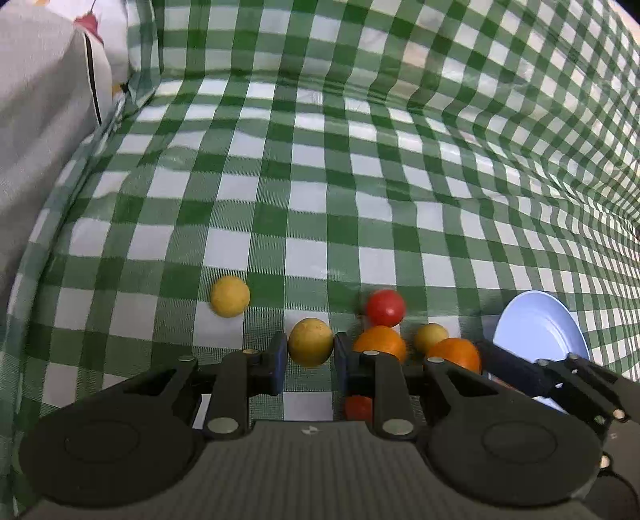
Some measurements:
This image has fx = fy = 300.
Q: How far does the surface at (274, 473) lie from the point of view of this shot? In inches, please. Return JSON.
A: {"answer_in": 1.8}
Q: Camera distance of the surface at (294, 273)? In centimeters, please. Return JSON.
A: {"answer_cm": 22.6}
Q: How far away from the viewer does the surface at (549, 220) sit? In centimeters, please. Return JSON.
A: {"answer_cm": 35.2}
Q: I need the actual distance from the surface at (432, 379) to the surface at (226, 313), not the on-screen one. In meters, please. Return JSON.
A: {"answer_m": 0.141}
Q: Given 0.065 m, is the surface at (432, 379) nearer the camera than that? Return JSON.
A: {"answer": false}
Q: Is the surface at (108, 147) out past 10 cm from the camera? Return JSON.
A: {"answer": true}
